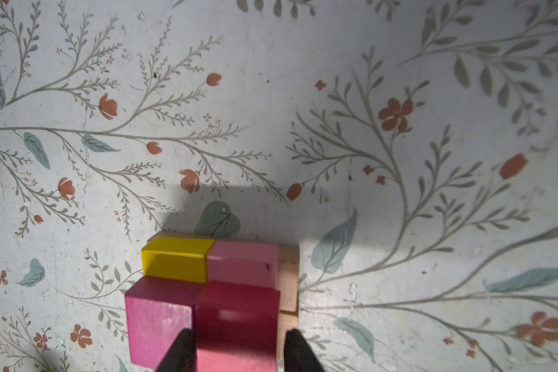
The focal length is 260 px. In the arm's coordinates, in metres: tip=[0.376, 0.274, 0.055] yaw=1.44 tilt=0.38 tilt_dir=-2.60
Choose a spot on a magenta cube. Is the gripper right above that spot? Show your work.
Magenta cube: pixel (156, 317)
Spot straight below the gripper: (238, 343)
Gap right in the image ≈ -0.032 m
Gap up in the image ≈ 0.005 m
Image right, in the arm's axes = (cos(yaw), sin(yaw)) = (cos(1.44), sin(1.44)) = (0.130, 0.991)
Image up, in the arm's axes = (-sin(yaw), cos(yaw)) = (-0.991, 0.130)
Move = gap right × image right + gap up × image up = -0.032 × (0.130, 0.991) + 0.005 × (-0.991, 0.130) = (-0.009, -0.031) m
Goal = tip + move = (0.376, 0.274) + (-0.009, -0.031) = (0.367, 0.243) m
Distance to move = √((-0.009)² + (-0.031)²) = 0.032 m
Lined up (within 0.02 m)? 0.032 ≥ 0.02, so no
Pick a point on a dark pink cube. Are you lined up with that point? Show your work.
Dark pink cube: pixel (235, 310)
Spot straight below the gripper: (238, 343)
Gap right in the image ≈ -0.001 m
Gap up in the image ≈ 0.012 m
Image right, in the arm's axes = (cos(yaw), sin(yaw)) = (cos(1.44), sin(1.44)) = (0.130, 0.991)
Image up, in the arm's axes = (-sin(yaw), cos(yaw)) = (-0.991, 0.130)
Move = gap right × image right + gap up × image up = -0.001 × (0.130, 0.991) + 0.012 × (-0.991, 0.130) = (-0.012, 0.001) m
Goal = tip + move = (0.376, 0.274) + (-0.012, 0.001) = (0.364, 0.275) m
Distance to move = √((-0.012)² + 0.001²) = 0.012 m
Lined up (within 0.02 m)? 0.012 < 0.02, so yes
